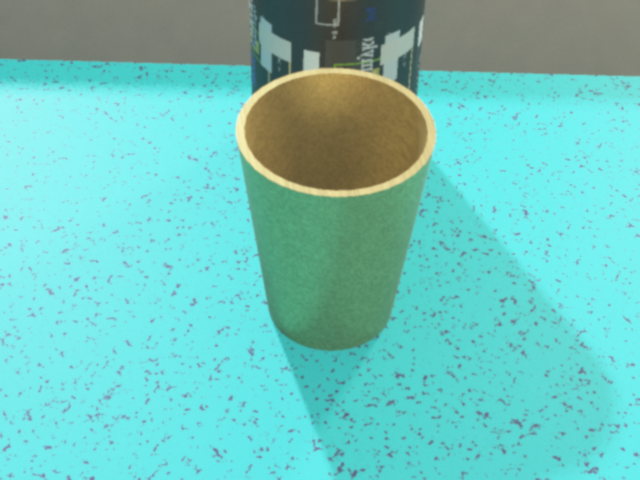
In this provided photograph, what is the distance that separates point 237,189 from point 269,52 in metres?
0.072

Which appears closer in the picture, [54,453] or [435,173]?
[54,453]

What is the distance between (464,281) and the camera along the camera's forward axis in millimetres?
573

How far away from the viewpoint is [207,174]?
0.619 metres

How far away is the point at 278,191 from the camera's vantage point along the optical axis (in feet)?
1.572

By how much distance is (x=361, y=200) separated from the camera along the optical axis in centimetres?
47.5

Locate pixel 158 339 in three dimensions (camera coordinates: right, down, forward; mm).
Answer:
(-65, 40, 547)

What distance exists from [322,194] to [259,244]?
0.057 m

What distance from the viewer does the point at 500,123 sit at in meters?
0.649

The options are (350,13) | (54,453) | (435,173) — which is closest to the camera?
(54,453)

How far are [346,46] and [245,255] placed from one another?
9.9 cm

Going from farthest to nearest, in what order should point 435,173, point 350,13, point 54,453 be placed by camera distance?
point 435,173, point 350,13, point 54,453

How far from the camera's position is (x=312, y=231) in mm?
488

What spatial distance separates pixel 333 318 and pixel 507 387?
0.073 metres

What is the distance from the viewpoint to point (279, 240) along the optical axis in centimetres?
50.1

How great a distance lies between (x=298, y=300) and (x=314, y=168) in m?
0.057

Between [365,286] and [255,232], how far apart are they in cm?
4.6

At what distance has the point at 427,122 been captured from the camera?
1.645 feet

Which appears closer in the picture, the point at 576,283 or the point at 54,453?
the point at 54,453

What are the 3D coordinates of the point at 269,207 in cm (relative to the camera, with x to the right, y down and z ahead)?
(-1.8, -1.2, 49.1)

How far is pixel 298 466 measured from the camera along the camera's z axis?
504mm

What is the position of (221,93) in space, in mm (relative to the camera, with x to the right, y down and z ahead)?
(-48, -71, 661)
